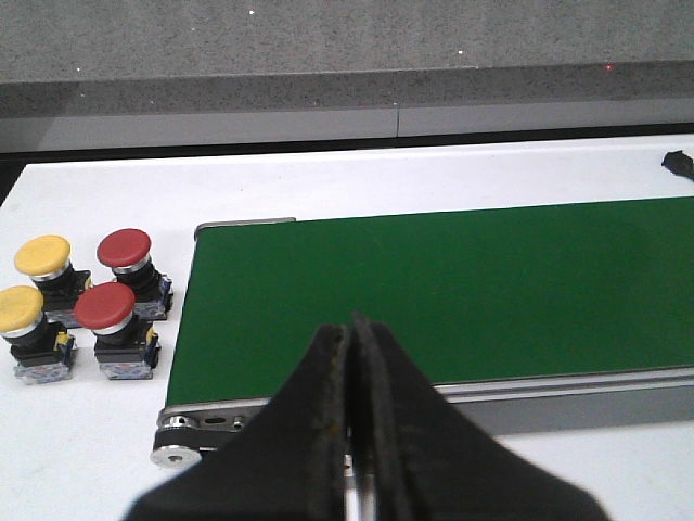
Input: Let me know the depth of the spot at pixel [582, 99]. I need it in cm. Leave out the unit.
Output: 56.8
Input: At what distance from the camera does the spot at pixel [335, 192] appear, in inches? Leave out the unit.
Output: 21.6
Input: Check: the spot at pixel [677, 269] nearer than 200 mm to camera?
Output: no
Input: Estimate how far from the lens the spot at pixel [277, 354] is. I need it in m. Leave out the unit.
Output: 0.334
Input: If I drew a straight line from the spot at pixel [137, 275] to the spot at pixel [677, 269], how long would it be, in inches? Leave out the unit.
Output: 15.3
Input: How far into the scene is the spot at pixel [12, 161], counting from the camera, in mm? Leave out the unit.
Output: 599
